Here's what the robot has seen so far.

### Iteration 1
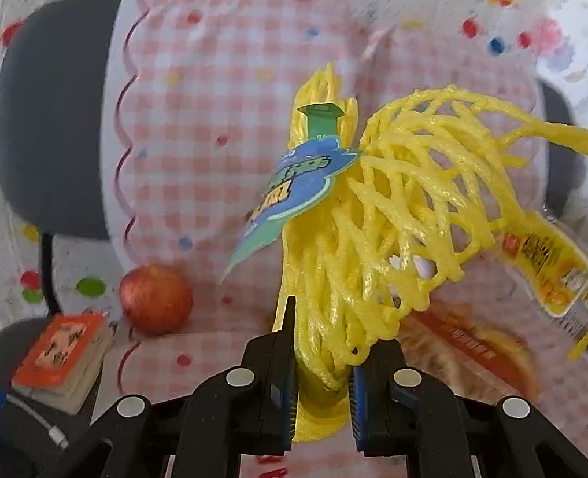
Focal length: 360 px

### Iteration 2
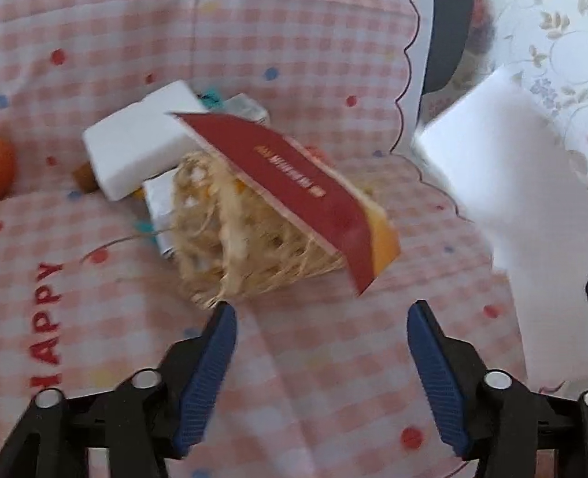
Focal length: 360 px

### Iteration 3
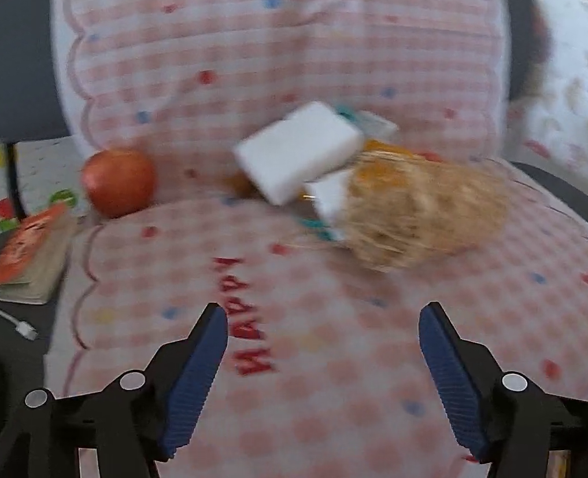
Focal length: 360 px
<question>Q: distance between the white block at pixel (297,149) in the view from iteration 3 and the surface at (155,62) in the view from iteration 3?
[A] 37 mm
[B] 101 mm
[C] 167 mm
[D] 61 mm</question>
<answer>[C] 167 mm</answer>
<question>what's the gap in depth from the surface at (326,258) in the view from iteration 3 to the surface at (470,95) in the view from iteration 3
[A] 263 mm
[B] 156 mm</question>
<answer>[B] 156 mm</answer>
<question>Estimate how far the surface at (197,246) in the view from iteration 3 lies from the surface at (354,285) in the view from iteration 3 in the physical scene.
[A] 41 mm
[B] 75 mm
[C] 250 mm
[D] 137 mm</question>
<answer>[D] 137 mm</answer>
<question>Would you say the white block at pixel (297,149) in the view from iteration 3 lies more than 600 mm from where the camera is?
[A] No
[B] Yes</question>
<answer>[A] No</answer>
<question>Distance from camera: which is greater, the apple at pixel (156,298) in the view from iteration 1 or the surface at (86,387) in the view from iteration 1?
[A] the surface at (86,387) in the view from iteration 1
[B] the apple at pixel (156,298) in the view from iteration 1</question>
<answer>[B] the apple at pixel (156,298) in the view from iteration 1</answer>
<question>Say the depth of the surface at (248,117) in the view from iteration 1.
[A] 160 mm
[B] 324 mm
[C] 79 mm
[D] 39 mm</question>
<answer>[B] 324 mm</answer>
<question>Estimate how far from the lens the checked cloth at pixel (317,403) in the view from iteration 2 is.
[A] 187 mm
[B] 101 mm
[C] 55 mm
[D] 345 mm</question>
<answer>[A] 187 mm</answer>
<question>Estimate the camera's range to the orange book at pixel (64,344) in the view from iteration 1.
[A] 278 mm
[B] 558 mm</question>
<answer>[A] 278 mm</answer>
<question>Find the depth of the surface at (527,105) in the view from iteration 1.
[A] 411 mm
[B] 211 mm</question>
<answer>[A] 411 mm</answer>
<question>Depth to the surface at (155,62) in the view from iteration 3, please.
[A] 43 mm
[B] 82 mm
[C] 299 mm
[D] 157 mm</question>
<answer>[C] 299 mm</answer>
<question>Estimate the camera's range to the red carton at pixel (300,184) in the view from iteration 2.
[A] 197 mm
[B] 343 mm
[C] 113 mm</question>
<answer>[A] 197 mm</answer>
